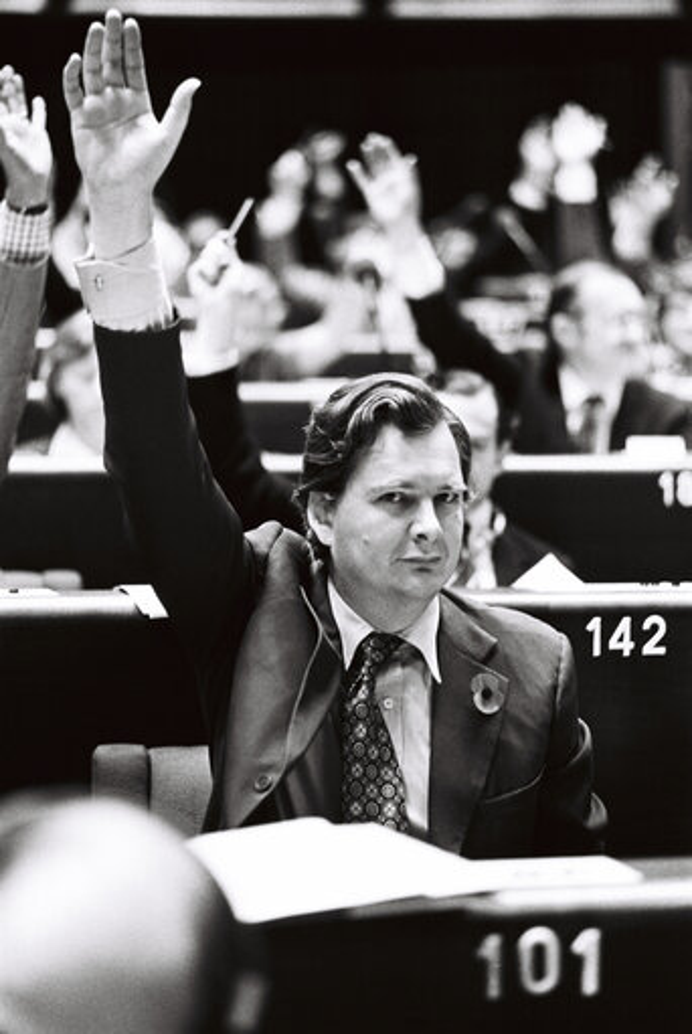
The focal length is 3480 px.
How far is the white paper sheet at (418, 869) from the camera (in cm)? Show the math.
Opposite edges: (230, 906), (629, 866)
True size ≈ 27.5 cm
Apparent size = √((629 − 230)² + (906 − 866)²) = 401 px
Distance = focal length × true size ÷ apparent size = 3480 × 27.5 ÷ 401 = 238.7 cm
